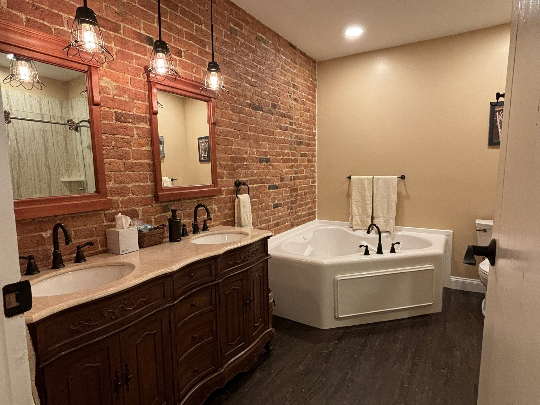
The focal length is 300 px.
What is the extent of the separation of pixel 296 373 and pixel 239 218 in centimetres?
124

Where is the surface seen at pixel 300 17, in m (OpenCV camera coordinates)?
(0.28, -1.72, 2.74)

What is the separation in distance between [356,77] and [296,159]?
4.22ft

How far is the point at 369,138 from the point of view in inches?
144

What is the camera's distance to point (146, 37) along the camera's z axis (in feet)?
6.10

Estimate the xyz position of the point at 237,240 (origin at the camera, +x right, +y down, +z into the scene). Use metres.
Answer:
(-0.22, 0.26, 2.02)

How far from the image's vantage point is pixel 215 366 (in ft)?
5.63

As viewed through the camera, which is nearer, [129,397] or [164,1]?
[129,397]

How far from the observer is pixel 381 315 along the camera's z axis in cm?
265

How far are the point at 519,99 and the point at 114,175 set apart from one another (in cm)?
179

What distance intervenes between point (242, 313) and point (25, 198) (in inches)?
51.9

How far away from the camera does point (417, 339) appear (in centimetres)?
237

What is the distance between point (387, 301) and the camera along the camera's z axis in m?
2.64

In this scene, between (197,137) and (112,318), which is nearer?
(112,318)

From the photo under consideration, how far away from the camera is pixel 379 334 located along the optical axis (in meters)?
2.47

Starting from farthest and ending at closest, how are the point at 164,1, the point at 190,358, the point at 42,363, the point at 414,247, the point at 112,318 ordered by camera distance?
the point at 414,247 > the point at 164,1 > the point at 190,358 > the point at 112,318 > the point at 42,363

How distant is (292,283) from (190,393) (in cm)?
131

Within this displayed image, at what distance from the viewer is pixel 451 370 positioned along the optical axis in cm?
199

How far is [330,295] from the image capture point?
2.54 m

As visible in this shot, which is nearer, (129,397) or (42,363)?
(42,363)

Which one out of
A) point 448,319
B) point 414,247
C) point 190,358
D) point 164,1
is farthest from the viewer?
point 414,247

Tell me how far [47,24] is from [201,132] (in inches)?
42.2

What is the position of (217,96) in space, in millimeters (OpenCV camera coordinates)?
(-426, -861, 2412)
